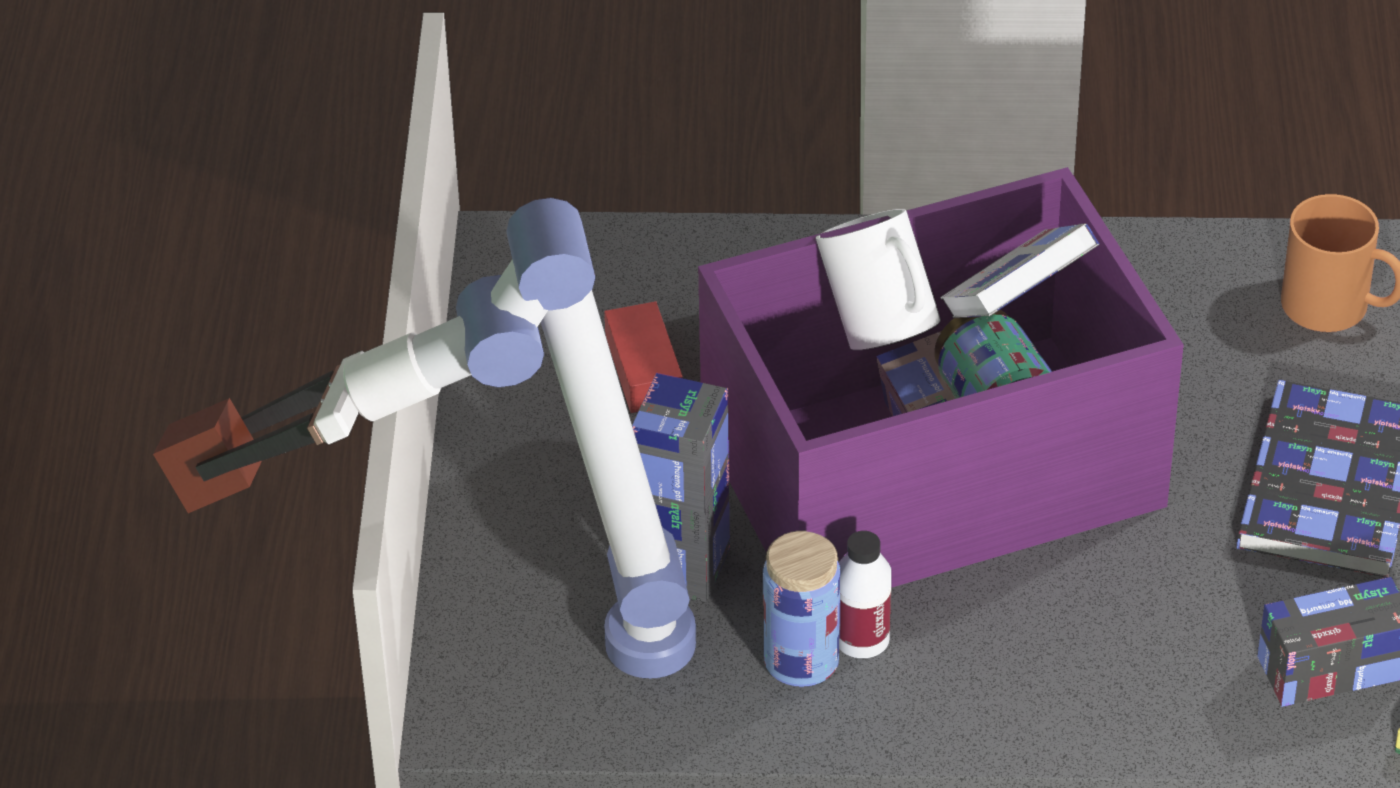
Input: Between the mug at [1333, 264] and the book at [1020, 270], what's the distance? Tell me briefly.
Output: Straight-line distance, the mug at [1333, 264] to the book at [1020, 270]: 0.44m.
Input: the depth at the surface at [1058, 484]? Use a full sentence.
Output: The estimated depth of the surface at [1058, 484] from the camera is 3.73m.
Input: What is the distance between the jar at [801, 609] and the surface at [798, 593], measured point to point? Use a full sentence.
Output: A straight line from the jar at [801, 609] to the surface at [798, 593] would be 0.02m long.
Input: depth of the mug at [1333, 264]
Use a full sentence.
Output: Seen from the camera, the mug at [1333, 264] lies at a depth of 3.91m.
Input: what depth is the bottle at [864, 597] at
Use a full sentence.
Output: The distance between the lens and the bottle at [864, 597] is 3.63m.
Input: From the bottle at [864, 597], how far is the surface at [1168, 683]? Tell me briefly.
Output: Straight-line distance, the bottle at [864, 597] to the surface at [1168, 683]: 0.29m.
